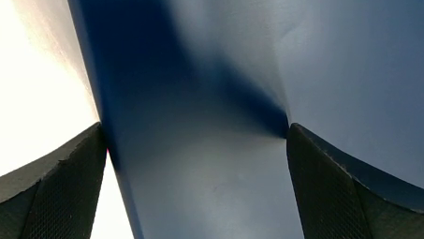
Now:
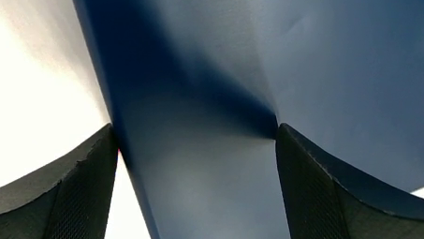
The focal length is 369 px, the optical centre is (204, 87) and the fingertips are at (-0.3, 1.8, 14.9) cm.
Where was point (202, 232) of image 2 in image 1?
[195, 234]
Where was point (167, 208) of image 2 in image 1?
[156, 208]
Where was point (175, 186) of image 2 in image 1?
[168, 186]
